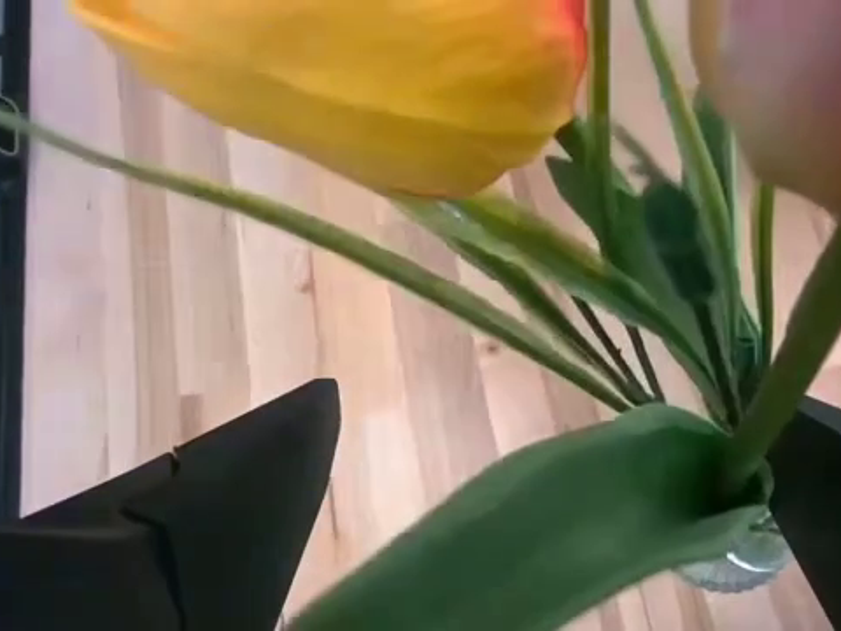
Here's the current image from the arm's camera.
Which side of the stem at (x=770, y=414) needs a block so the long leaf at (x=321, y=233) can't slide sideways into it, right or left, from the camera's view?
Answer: left
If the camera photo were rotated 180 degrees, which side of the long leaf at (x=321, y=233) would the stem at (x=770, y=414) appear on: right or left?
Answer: left
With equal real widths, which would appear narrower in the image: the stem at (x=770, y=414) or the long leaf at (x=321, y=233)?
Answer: the long leaf
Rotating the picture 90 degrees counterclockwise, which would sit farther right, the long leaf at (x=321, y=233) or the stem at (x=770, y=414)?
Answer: the stem
